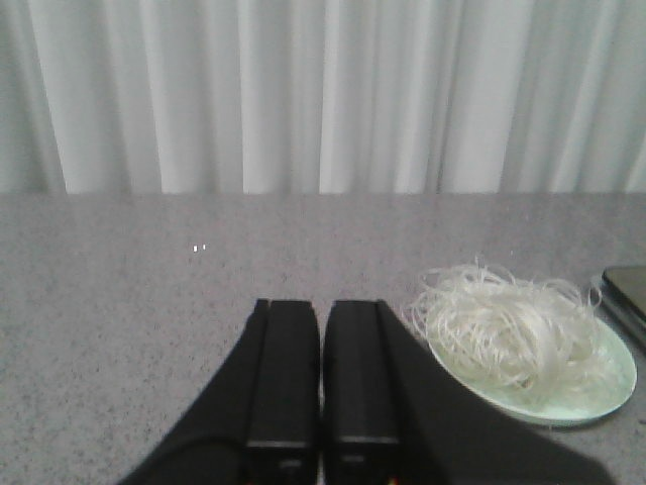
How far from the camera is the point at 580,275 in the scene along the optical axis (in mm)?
611

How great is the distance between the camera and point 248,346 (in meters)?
0.095

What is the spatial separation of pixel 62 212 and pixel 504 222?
0.661m

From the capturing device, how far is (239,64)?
0.734 meters

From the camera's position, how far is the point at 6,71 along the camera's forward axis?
0.734 meters

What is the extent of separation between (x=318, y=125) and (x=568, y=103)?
0.396 meters

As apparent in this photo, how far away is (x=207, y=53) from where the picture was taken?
0.737 metres

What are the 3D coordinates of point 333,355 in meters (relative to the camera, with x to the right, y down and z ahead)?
(0.002, 0.026, 0.096)

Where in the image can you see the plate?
(585, 409)

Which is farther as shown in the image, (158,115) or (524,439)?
(158,115)

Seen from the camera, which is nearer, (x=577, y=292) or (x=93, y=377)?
(x=93, y=377)

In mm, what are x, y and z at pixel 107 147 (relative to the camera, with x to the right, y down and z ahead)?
(-345, -116, 794)

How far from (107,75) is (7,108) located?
0.164m

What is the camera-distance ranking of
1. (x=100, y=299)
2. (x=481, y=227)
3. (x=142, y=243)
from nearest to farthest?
(x=100, y=299), (x=142, y=243), (x=481, y=227)

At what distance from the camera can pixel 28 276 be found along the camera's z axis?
596 millimetres

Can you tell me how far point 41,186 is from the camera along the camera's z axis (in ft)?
2.727

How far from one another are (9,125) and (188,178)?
0.276 meters

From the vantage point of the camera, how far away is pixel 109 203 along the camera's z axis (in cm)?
78.1
